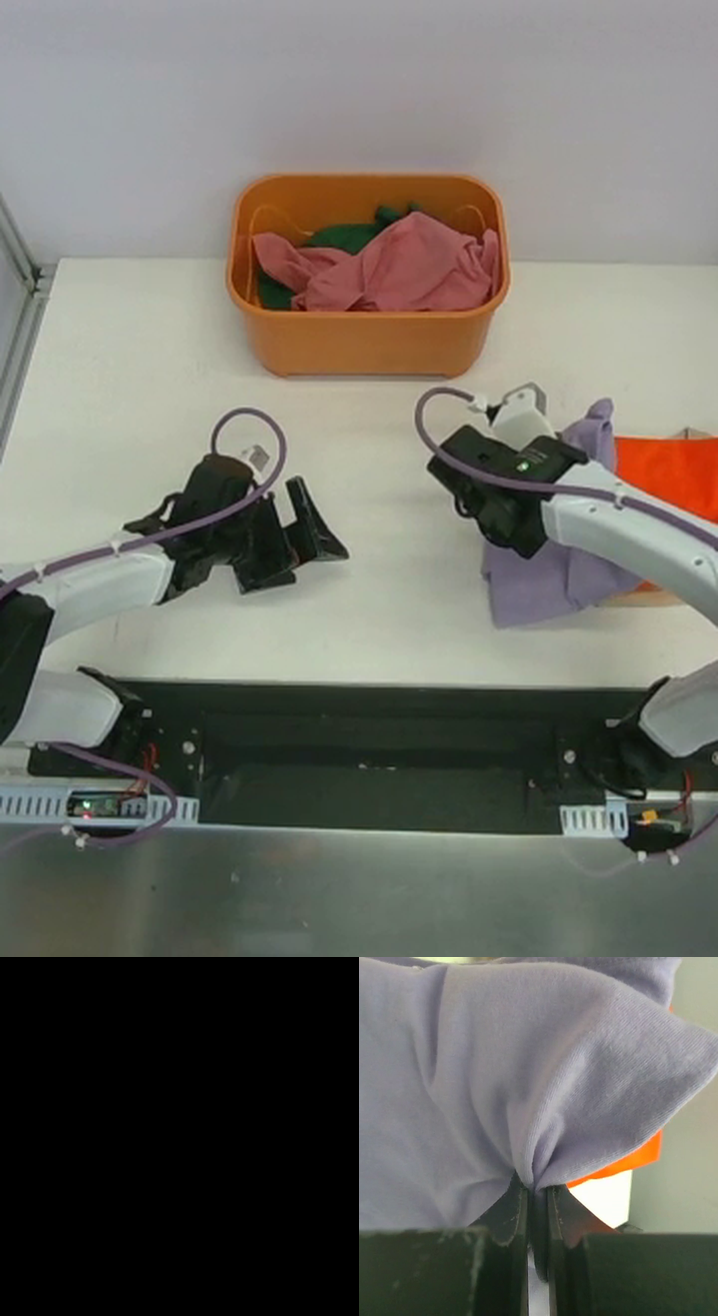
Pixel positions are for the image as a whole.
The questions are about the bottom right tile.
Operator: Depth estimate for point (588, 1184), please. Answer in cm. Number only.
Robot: 44.2
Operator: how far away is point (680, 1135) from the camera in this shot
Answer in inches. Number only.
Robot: 18.1
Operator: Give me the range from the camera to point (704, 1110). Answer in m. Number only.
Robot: 0.431
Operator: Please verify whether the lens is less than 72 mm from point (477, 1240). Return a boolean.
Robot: True
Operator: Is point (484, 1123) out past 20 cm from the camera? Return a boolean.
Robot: False
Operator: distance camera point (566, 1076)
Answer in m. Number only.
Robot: 0.103
